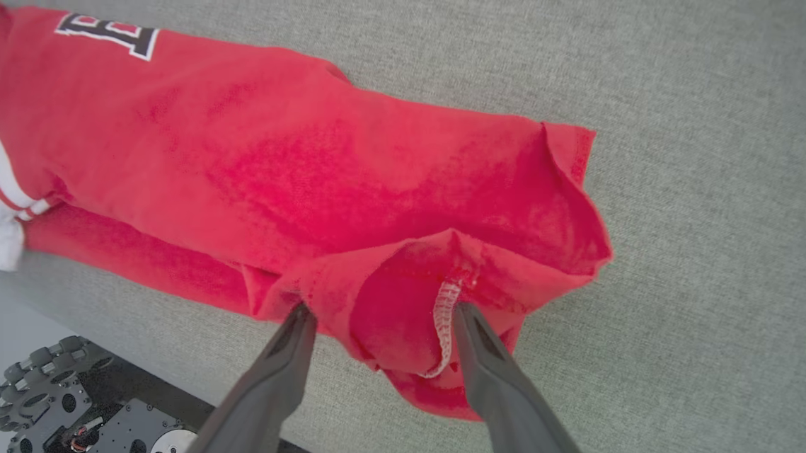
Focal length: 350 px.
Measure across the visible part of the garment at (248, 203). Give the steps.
Real size ~ 12.4 cm
Endpoints: (221, 306), (289, 50)
Size in the image = sqrt((289 - 221)**2 + (306 - 50)**2) = 265 px
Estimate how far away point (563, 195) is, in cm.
12.0
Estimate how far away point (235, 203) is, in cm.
14.2
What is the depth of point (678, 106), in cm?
13.9
